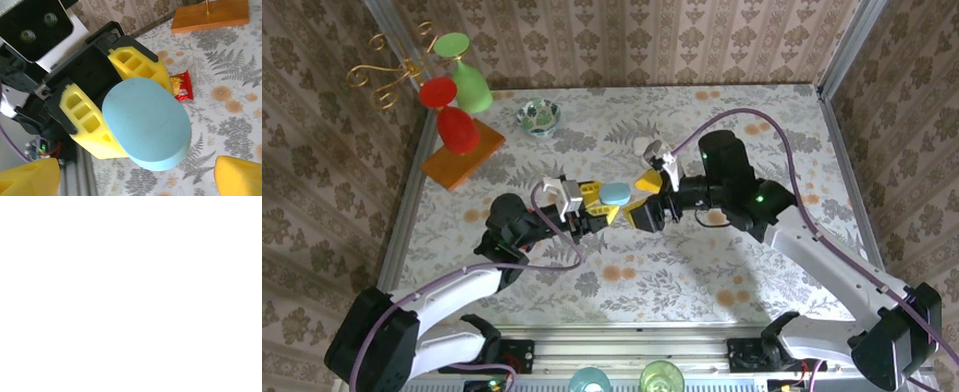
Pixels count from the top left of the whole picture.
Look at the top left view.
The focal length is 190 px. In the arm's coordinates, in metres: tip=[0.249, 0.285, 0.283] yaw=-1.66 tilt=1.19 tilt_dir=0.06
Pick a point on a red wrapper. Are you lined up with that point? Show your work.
Red wrapper: pixel (181, 86)
Going straight down, the gripper lands at: (137, 166)
Gap right in the image ≈ 0.025 m
Gap up in the image ≈ 0.266 m
Image right, in the arm's axes = (cos(yaw), sin(yaw)) = (cos(-1.66), sin(-1.66)) = (-0.089, -0.996)
Image up, in the arm's axes = (-sin(yaw), cos(yaw)) = (0.996, -0.089)
Move = gap right × image right + gap up × image up = 0.025 × (-0.089, -0.996) + 0.266 × (0.996, -0.089) = (0.263, -0.049) m
Target = tip + move = (0.249, 0.285) + (0.263, -0.049) = (0.512, 0.236) m
Distance to move = √(0.263² + (-0.049)²) = 0.268 m
Lined up (within 0.02 m)? 0.268 ≥ 0.02, so no
